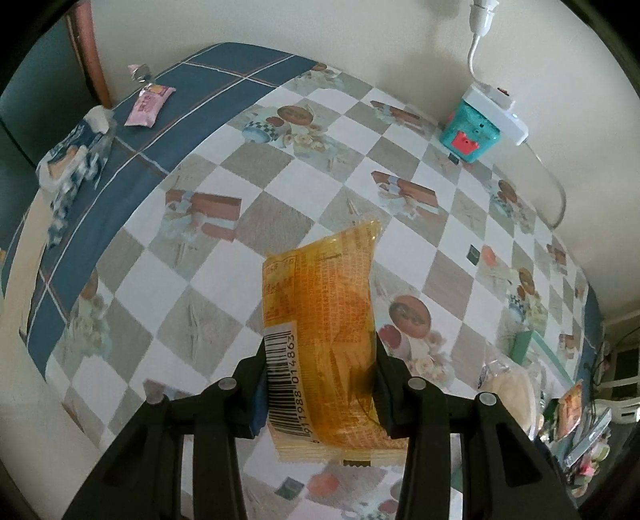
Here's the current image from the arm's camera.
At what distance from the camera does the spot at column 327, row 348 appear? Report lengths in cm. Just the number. 8.6
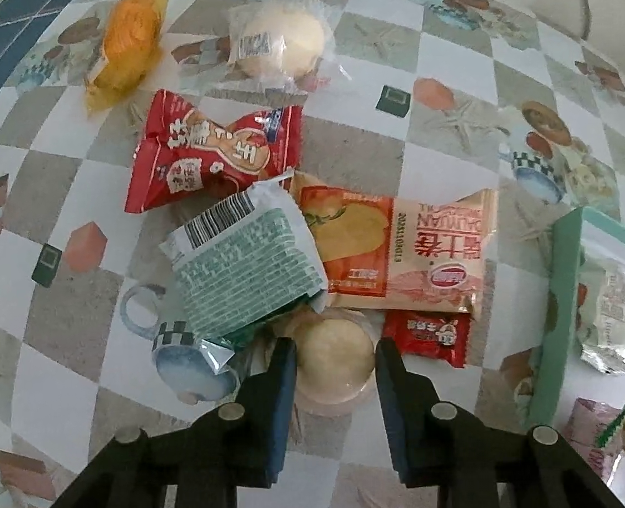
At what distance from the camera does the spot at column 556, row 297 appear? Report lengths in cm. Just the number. 16.5
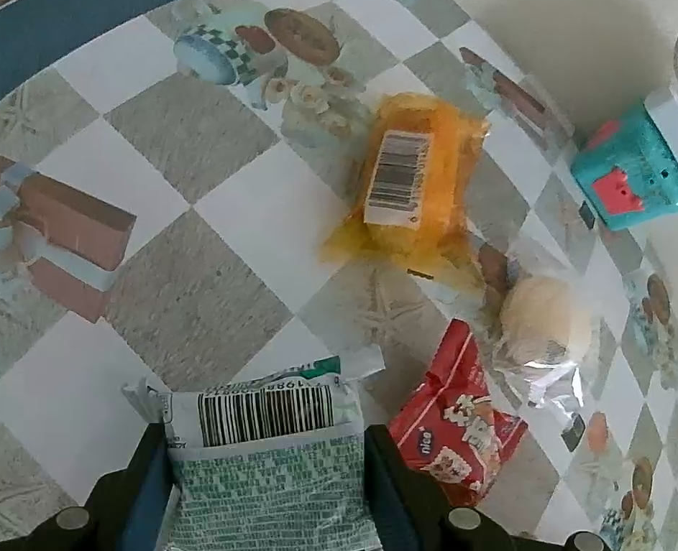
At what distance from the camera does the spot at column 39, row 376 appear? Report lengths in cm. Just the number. 14.2
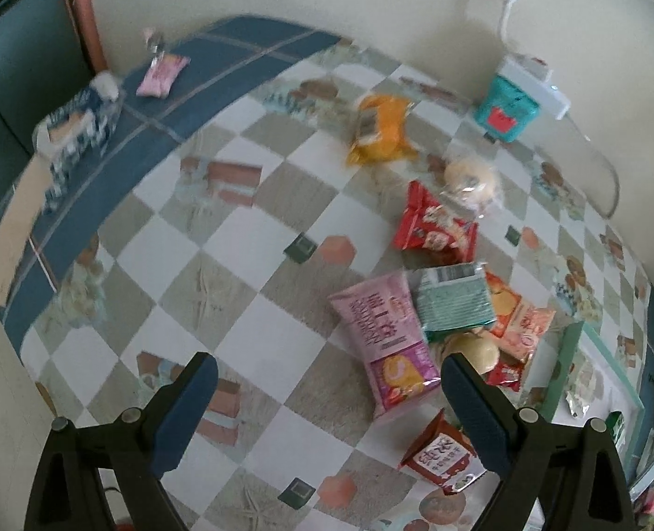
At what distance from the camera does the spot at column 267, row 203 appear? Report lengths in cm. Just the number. 26.0
